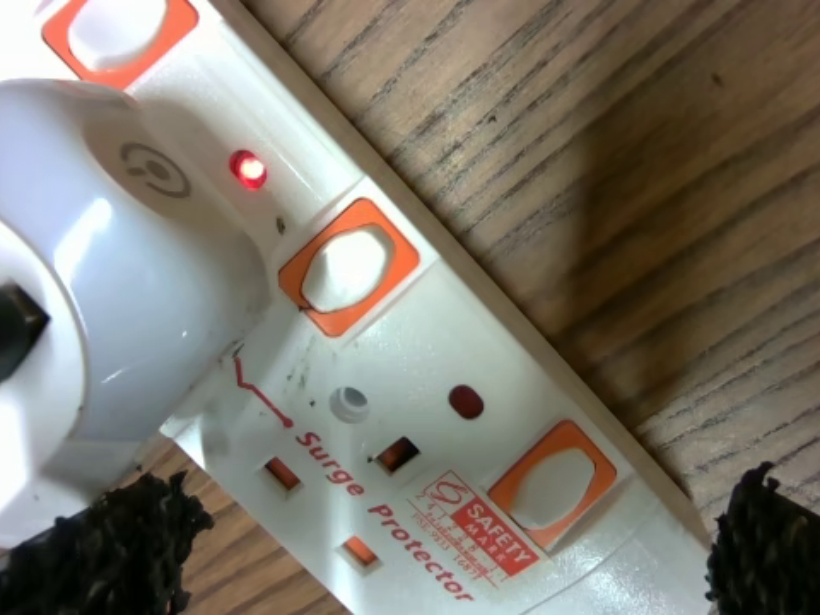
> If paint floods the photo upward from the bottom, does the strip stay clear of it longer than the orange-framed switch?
no
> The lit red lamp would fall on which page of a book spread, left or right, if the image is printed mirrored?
right
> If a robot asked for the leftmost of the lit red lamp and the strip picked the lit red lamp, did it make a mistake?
no
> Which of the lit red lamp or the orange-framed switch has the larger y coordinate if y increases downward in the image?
the orange-framed switch
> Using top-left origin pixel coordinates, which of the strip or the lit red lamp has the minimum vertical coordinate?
the lit red lamp
